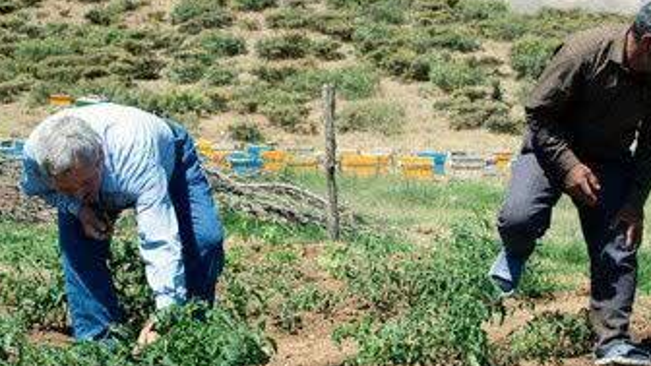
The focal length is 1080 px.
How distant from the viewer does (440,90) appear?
2550 cm

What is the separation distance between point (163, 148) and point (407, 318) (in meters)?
1.55

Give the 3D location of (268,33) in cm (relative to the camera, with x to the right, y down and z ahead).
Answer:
(-162, -423, 3085)

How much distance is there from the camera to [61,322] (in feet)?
19.3

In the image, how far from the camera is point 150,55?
93.8 ft

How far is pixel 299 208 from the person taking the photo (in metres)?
10.1

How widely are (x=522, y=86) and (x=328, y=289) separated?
1985cm

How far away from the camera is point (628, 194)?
5006mm

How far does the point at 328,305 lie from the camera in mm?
6389

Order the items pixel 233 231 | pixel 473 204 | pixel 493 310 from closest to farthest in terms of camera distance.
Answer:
pixel 493 310 < pixel 233 231 < pixel 473 204

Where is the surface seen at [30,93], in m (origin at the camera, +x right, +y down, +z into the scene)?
(-6.68, -2.01, 24.54)

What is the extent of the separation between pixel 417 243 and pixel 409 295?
2892 millimetres

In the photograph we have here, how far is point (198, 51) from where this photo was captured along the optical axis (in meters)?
28.5

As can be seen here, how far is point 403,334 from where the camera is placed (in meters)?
5.00

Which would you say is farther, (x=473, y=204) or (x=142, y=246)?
(x=473, y=204)

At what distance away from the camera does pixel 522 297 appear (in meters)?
6.62

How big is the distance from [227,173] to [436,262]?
4343 mm

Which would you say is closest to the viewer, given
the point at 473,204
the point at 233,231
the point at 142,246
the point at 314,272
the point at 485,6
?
the point at 142,246

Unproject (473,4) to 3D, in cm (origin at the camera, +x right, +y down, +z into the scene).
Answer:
(485, -582, 3544)

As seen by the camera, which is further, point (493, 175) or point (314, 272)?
point (493, 175)

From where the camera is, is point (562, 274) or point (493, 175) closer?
point (562, 274)

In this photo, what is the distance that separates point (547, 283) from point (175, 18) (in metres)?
26.8

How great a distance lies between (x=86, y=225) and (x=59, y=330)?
151 centimetres
